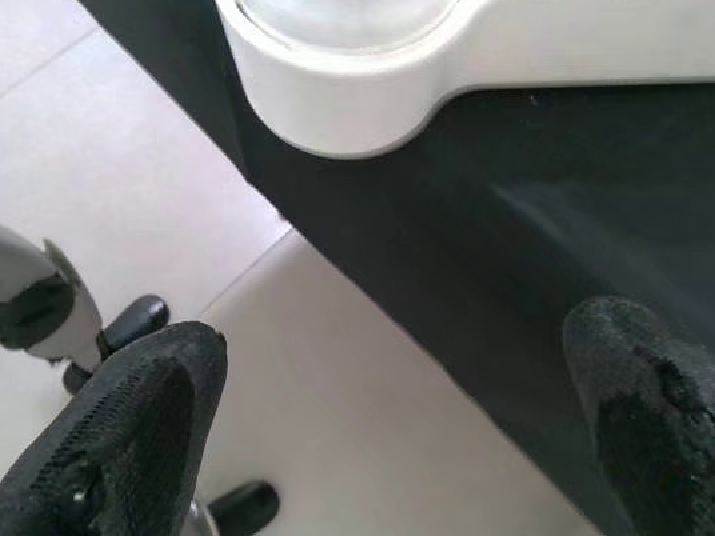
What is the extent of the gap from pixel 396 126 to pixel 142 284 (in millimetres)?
733

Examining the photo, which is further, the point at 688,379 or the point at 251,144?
the point at 251,144

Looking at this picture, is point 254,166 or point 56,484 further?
point 254,166

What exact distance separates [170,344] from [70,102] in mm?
968

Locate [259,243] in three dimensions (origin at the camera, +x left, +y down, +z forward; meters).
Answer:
(0.150, -0.038, 0.828)

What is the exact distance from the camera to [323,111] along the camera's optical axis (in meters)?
0.145

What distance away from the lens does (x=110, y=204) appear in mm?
836

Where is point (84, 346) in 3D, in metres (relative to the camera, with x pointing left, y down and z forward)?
(0.252, 0.072, 0.495)

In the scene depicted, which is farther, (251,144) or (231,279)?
(231,279)

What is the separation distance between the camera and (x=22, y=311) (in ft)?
1.334

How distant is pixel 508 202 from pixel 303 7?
2.87 inches

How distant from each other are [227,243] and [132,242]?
0.473 feet

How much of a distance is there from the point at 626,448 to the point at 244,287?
28.96 inches

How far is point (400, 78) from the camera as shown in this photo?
0.135m

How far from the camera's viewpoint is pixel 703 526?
0.063 metres

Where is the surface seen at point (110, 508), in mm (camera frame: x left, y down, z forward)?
(29, 28, 62)

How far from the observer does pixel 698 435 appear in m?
0.064

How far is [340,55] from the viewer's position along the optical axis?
0.431ft

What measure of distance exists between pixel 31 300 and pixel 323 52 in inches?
14.80

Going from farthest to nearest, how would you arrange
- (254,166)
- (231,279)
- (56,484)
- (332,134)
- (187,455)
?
(231,279) > (254,166) > (332,134) > (187,455) > (56,484)

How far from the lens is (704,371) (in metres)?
0.070

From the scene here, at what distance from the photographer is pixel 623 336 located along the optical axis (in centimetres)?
8.2

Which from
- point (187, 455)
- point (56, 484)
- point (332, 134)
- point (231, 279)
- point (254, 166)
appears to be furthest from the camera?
point (231, 279)
